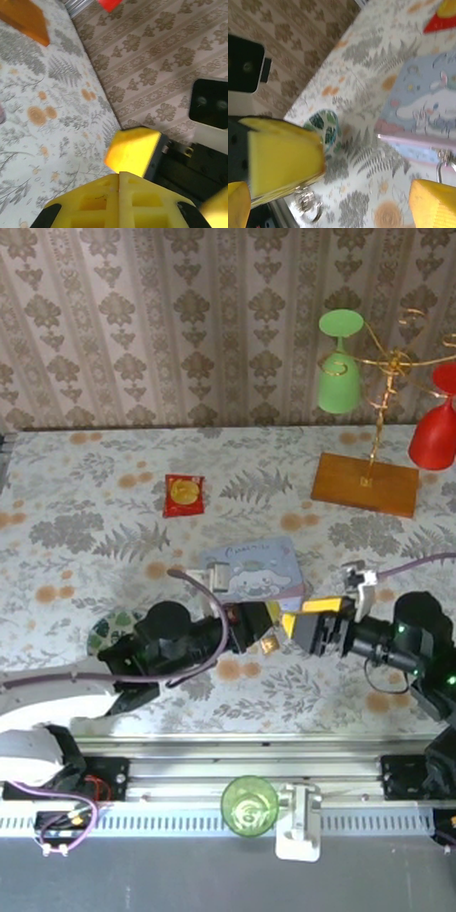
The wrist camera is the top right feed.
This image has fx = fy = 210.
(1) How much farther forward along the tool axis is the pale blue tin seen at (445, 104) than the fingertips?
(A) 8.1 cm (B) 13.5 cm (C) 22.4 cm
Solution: B
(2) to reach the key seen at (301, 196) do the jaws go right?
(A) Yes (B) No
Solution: B
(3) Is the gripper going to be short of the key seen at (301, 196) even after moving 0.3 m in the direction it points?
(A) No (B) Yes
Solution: A
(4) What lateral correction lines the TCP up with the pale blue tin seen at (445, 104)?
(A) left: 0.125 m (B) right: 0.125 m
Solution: B
